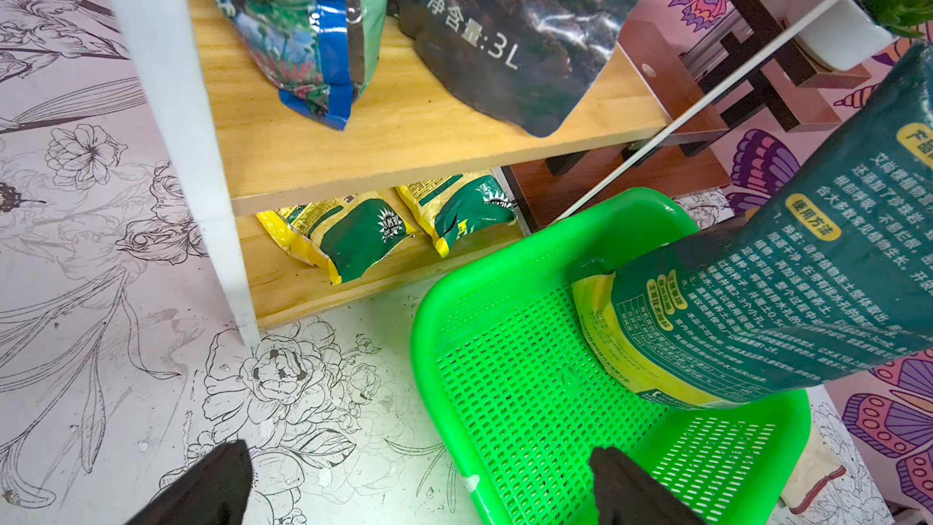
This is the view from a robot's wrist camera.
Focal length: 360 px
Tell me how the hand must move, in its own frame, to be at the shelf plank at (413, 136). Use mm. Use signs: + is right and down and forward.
(-3, -61, 108)
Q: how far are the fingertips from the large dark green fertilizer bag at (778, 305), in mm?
272
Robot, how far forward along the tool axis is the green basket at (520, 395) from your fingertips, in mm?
201
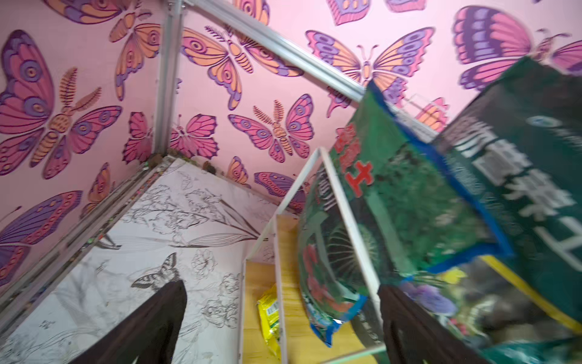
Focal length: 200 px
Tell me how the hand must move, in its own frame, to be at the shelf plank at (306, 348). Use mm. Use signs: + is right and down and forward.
(30, 196, 72)
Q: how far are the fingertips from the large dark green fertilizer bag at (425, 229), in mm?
106
